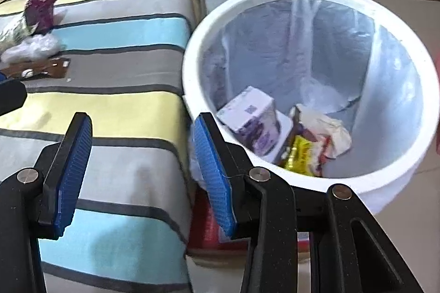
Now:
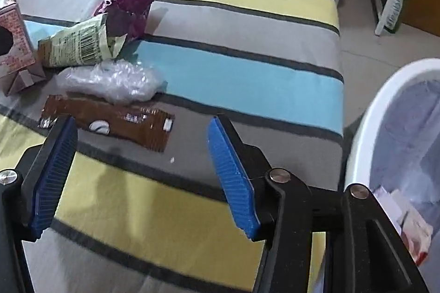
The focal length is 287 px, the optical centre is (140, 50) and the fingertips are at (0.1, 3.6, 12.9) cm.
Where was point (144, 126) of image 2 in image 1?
[51, 67]
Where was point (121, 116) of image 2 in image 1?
[40, 67]
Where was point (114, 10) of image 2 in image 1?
[30, 11]
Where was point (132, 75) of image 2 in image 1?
[42, 40]
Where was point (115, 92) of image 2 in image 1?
[34, 53]
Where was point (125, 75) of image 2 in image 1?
[38, 42]
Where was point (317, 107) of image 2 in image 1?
[160, 34]
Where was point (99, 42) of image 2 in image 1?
[22, 28]
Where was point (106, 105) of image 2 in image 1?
[30, 63]
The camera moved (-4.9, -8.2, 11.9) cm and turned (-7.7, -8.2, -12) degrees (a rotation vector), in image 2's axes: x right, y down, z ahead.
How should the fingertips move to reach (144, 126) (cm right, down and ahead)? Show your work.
In image 1: (51, 67)
Lens distortion: small
Without the rotation = (51, 67) rotated by (7.7, 8.2, 12) degrees = (96, 15)
Disparity in y = 15 - 126 = -111 px
Pixels from centre = 15 - 50 = -35 px
Depth = (focal length * move down - pixels from centre * move ahead) / disparity = (287 * (-8.2) - (-35) * 11.9) / (-111) = (-2353.4 - (-416.5)) / (-111) = -1936.9 / (-111) = 17.4 cm
Right of the camera ~ 0.3 cm
Down from the camera ~ 4.8 cm
Offset = (right, down, depth) - fingertips = (0.3, 4.8, 17.4) - (0.1, 3.6, 12.9) = (0.2, 1.2, 4.5) cm
Between the fingers? no
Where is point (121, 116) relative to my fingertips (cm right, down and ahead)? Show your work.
In image 1: (40, 67)
Lens distortion: small
Without the rotation = (40, 67) rotated by (7.7, 8.2, 12) degrees = (86, 12)
Disparity in y = 12 - 116 = -104 px
Pixels from centre = 12 - 50 = -38 px
Depth = (focal length * move down - pixels from centre * move ahead) / disparity = (287 * (-8.2) - (-38) * 11.9) / (-104) = (-2353.4 - (-452.2)) / (-104) = -1901.2 / (-104) = 18.3 cm
Right of the camera ~ -1.3 cm
Down from the camera ~ 4.4 cm
Offset = (right, down, depth) - fingertips = (-1.3, 4.4, 18.3) - (0.1, 3.6, 12.9) = (-1.4, 0.8, 5.4) cm
Between the fingers? no
